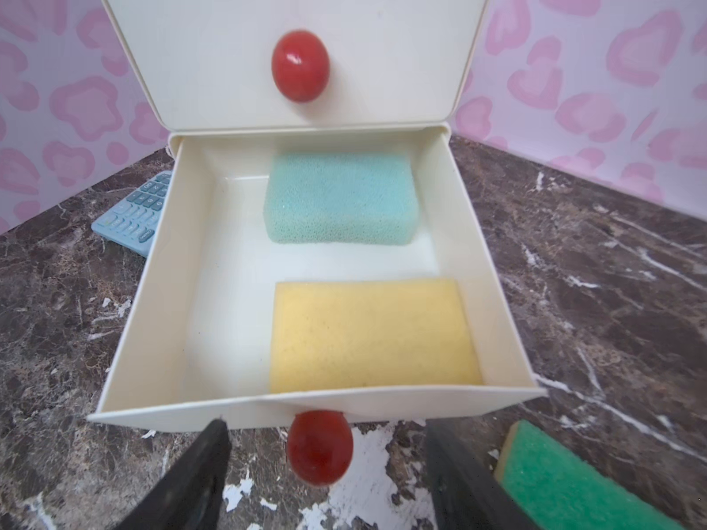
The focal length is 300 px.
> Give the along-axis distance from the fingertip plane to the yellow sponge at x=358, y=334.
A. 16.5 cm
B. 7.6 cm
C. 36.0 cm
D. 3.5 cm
B.
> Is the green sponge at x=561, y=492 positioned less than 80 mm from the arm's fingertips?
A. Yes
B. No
B.
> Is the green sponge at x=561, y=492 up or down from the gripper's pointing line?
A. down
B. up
A.
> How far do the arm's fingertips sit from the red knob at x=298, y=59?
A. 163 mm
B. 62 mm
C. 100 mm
A.
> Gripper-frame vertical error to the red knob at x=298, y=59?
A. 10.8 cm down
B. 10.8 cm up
B.
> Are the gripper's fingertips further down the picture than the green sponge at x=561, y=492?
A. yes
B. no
B.
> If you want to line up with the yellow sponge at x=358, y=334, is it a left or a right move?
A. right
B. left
A.
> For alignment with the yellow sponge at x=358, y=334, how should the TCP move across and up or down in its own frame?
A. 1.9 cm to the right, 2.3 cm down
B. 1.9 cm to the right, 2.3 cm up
A.
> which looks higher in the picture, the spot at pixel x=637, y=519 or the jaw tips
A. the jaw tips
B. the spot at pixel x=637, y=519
A.
